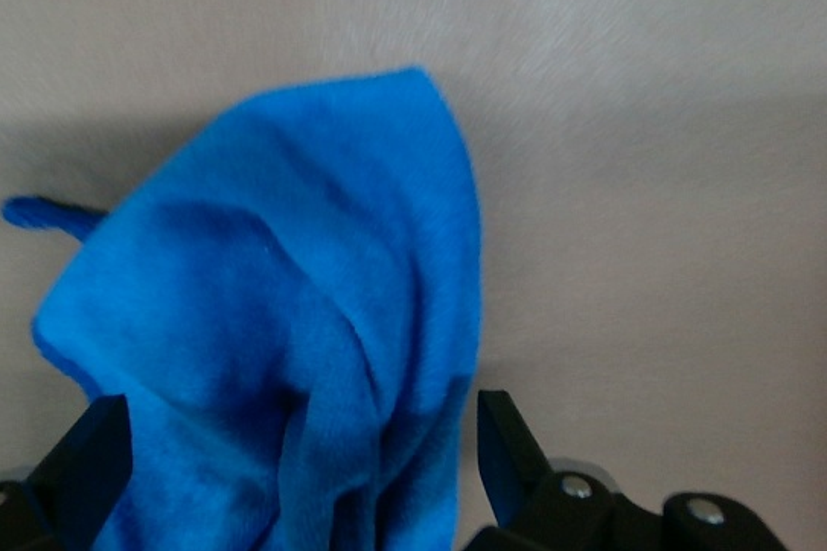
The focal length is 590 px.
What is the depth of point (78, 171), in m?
0.159
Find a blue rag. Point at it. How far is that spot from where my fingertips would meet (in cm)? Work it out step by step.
Where the fingertips would meet: at (304, 404), depth ~ 16.4 cm
Blue rag: at (276, 300), depth ~ 14.8 cm
Ahead = object depth - fingertip depth = 14.8 - 16.4 = -1.6 cm
Right of the fingertips ~ -0.6 cm
Down from the fingertips ~ -3.2 cm
Straight-line distance = sqrt(ahead**2 + right**2 + down**2) = sqrt((-1.6)**2 + (-0.6)**2 + (-3.2)**2) = 3.6 cm
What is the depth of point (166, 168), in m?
0.147
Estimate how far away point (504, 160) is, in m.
0.160
